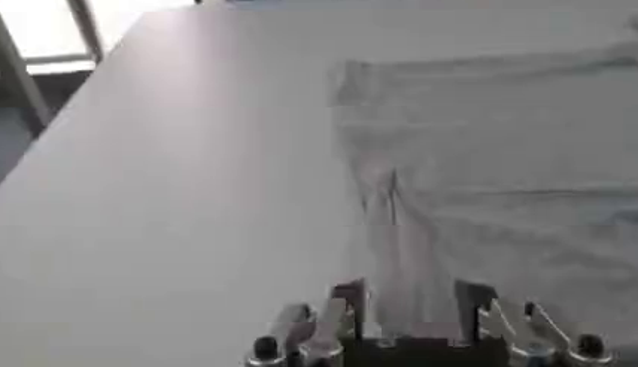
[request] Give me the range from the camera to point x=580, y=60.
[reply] 45.5 centimeters
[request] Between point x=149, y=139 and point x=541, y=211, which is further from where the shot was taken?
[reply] Point x=149, y=139
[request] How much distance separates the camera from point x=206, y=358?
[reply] 25.4 centimeters
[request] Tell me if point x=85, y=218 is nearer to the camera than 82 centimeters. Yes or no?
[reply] Yes
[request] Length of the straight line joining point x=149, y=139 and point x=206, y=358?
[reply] 22.5 centimeters
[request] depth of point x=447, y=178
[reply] 34.0 centimeters
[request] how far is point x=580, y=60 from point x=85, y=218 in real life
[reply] 45.0 centimeters
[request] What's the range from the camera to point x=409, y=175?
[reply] 34.8 centimeters
